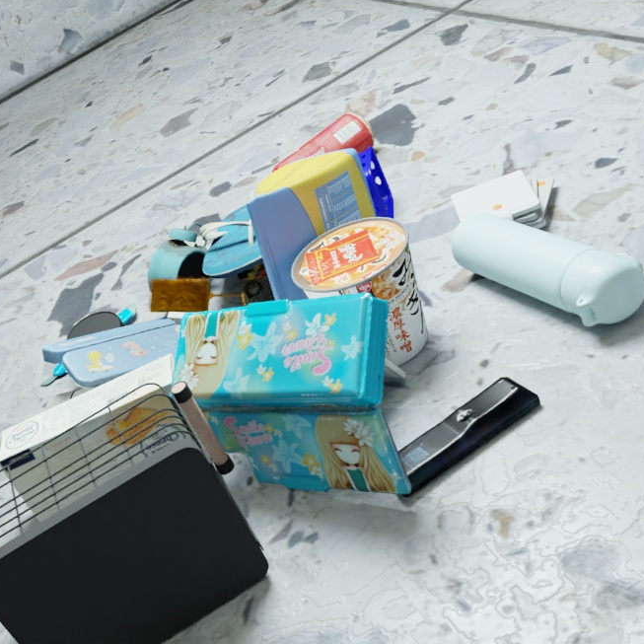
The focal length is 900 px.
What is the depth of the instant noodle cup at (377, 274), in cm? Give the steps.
Edge pixels: (304, 247), (426, 342)
Real size across the line of sight ≈ 15.9 cm
Apparent size = √((426 - 304)² + (342 - 247)²) = 155 px
Depth = focal length · real size / apparent size = 900 · 15.9 / 155 = 92.3 cm
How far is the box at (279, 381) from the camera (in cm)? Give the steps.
Edge pixels: (174, 375), (385, 375)
Real size across the line of sight ≈ 19.0 cm
Apparent size = 385 - 174 = 211 px
Depth = focal length · real size / apparent size = 900 · 19.0 / 211 = 81.0 cm
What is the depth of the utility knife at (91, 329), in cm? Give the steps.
Edge pixels: (40, 385), (134, 310)
Real size across the line of sight ≈ 16.5 cm
Apparent size = √((134 - 40)² + (385 - 310)²) = 120 px
Depth = focal length · real size / apparent size = 900 · 16.5 / 120 = 123.8 cm
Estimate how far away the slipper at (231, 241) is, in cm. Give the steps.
Edge pixels: (231, 212), (247, 271)
Real size across the line of sight ≈ 8.0 cm
Apparent size = √((247 - 231)² + (271 - 212)²) = 61 px
Depth = focal length · real size / apparent size = 900 · 8.0 / 61 = 118.0 cm
